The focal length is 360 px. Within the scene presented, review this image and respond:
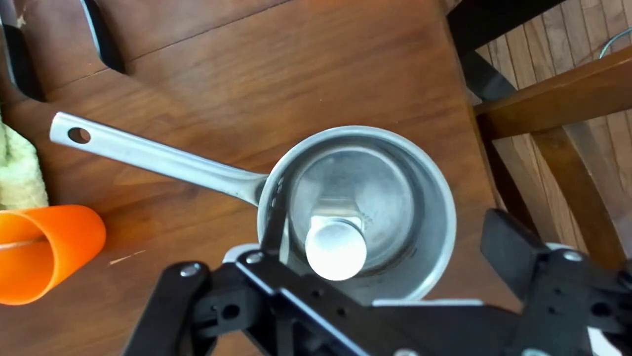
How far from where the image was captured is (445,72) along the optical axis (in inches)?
13.72

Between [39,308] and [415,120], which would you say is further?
[39,308]

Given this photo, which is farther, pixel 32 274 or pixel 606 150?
pixel 606 150

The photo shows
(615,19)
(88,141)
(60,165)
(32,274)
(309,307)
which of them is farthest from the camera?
(615,19)

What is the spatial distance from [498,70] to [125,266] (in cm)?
115.2

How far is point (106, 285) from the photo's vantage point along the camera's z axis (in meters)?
0.39

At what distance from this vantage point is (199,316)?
0.10m

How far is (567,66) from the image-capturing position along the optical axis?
1.14m

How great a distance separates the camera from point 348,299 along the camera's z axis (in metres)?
0.09

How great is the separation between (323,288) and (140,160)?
0.732 feet

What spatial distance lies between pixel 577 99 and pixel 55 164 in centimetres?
47.2

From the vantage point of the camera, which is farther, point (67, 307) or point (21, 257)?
point (67, 307)

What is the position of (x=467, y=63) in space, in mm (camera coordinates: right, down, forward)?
(447, -347, 1081)

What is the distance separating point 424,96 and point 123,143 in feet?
0.87

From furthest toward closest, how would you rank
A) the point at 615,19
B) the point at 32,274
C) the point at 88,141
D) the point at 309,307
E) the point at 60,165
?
1. the point at 615,19
2. the point at 60,165
3. the point at 32,274
4. the point at 88,141
5. the point at 309,307

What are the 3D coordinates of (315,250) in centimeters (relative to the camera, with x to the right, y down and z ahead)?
(-0.1, 5.1, 25.9)

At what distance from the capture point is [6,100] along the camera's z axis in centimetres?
36.2

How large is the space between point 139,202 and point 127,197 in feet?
0.04

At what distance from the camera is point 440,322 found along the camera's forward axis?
0.09 meters

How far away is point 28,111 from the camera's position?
36.3 centimetres

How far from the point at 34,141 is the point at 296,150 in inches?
11.16

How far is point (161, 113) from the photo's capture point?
14.23 inches

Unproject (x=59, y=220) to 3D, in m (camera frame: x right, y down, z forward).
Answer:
(-0.225, 0.036, 0.316)
